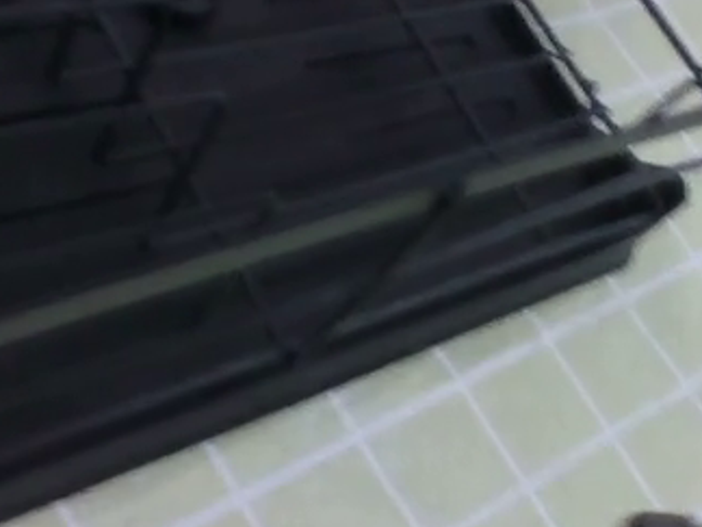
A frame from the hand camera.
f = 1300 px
(1) Tell me the distance from the viewpoint to the rack near column 105, row 133. Round it.
Solution: 0.41 meters
(2) What is the Euclidean distance between the point at column 9, row 126 and the rack near column 105, row 133? Round it.
Solution: 0.03 meters
(3) Please report the distance between the lens and the point at column 9, row 126. Round it.
Solution: 0.40 meters
(4) In this image, which is closer: the point at column 495, row 445 or the point at column 694, row 202?
Solution: The point at column 495, row 445
